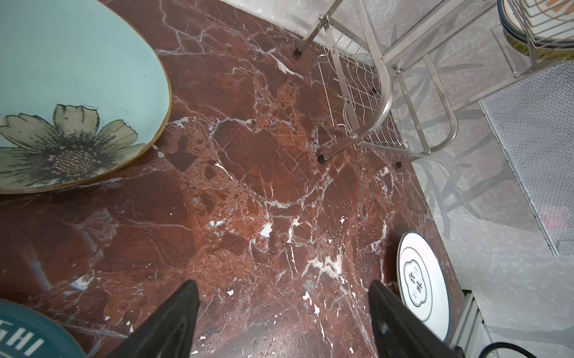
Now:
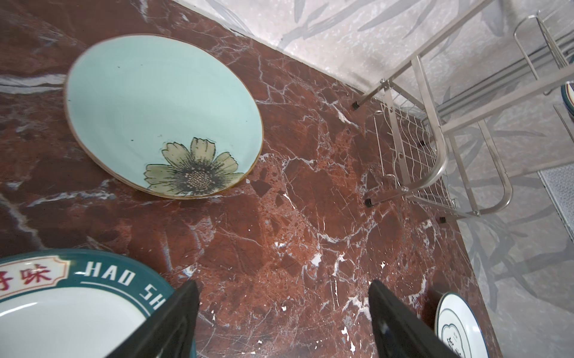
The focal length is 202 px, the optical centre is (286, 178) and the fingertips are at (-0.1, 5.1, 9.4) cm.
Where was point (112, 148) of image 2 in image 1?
out of view
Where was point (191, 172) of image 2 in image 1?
[60, 152]
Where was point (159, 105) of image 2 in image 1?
out of view
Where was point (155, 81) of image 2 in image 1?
out of view
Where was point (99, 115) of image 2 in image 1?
out of view
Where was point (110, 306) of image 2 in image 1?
out of view
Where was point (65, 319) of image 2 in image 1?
out of view
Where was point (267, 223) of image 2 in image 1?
[196, 202]
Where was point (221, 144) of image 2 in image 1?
[108, 110]
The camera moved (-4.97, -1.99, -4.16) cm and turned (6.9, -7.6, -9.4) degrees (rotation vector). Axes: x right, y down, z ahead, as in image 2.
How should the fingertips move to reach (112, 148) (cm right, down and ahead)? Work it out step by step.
Match in image 1: out of view, so can't triangulate
Estimated depth ≈ 19.3 cm
Right of the camera ≈ -16.7 cm
Down from the camera ≈ -2.6 cm
From the fingertips = (right, down, depth) - fingertips = (-16.7, -2.6, 19.3) - (-0.1, 5.1, 9.4) = (-16.6, -7.7, 9.9) cm
Would closing now pinch that exact spot? no
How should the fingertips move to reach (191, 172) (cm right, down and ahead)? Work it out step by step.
Match in image 1: (60, 152)
Lens distortion: small
With the camera's turn undone = (60, 152) rotated by (-6.9, 7.6, 9.4) degrees = (120, 148)
Disparity in x = 120 - 191 = -71 px
Pixels from centre = 120 - 286 = -166 px
Depth = (focal length · move right - pixels from centre · move ahead) / disparity = (202 · (-4.97) - (-166) · (-4.16)) / (-71) = (-1003.94 - 690.56) / (-71) = -1694.5 / (-71) = 23.9 cm
Right of the camera = (x - centre x) · depth / focal length = (191 - 286) · 23.9 / 202 = -11.2 cm
Down from the camera = (y - centre y) · depth / focal length = (172 - 178) · 23.9 / 202 = -0.7 cm
From the fingertips = (right, down, depth) - fingertips = (-11.2, -0.7, 23.9) - (-0.1, 5.1, 9.4) = (-11.1, -5.8, 14.5) cm
Would closing now pinch that exact spot? no
